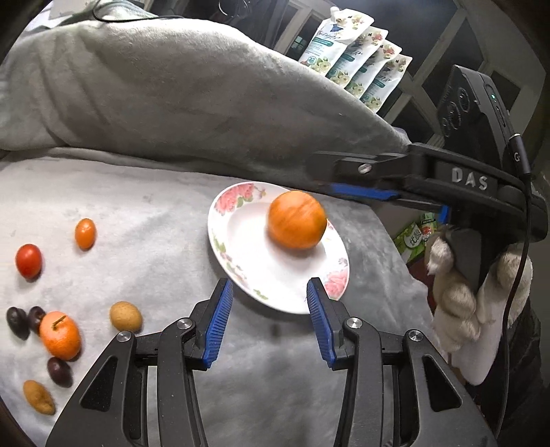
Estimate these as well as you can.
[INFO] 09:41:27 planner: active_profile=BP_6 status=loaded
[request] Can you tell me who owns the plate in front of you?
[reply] No, I can't tell from a photo.
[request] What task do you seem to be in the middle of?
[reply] Sorting produce onto a plate, it seems.
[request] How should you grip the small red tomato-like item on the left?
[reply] Close the fingers slowly and gently around its sides so it isn't squashed or sent rolling.
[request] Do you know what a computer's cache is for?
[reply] It keeps recently or often used data close at hand so it can be fetched faster.
[request] How far does the camera sit from the grey blanket at pixel column 103, row 206 in millimeters? A rough figure will do. Just the number.
[reply] 178
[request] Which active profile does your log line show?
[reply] BP_6
